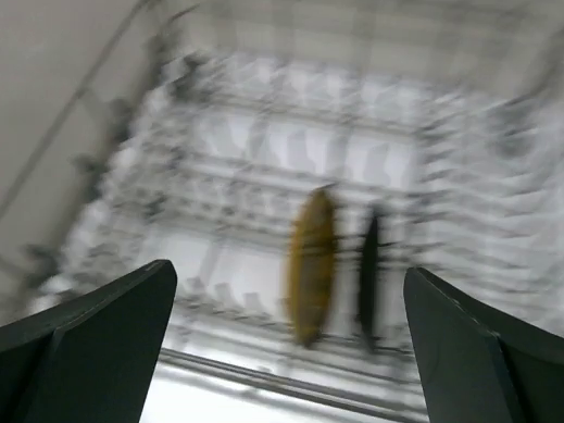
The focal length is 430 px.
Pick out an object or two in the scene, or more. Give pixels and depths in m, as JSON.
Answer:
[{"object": "black plate", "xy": [368, 275], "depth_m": 0.451}, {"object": "yellow plate", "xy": [310, 264], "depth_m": 0.352}]

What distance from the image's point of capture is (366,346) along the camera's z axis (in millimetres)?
433

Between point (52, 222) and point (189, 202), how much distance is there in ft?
0.488

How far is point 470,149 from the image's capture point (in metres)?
0.534

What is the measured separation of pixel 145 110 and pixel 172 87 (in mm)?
60

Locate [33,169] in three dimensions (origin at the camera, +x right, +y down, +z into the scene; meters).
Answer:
(-0.256, -0.044, 0.452)

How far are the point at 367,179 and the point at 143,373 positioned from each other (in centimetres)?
43.8

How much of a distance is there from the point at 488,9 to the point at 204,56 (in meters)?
0.386

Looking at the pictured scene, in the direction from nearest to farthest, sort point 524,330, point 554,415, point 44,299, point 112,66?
point 554,415 → point 524,330 → point 44,299 → point 112,66

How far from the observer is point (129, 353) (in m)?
0.117

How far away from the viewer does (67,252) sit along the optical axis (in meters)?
0.472

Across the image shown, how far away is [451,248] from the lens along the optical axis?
0.471 m

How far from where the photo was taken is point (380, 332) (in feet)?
1.431

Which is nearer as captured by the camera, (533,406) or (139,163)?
(533,406)

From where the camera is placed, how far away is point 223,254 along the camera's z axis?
49.9 centimetres

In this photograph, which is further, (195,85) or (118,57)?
(195,85)

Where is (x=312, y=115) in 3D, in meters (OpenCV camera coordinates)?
(0.042, -0.130, 0.584)

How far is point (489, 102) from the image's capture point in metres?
0.568
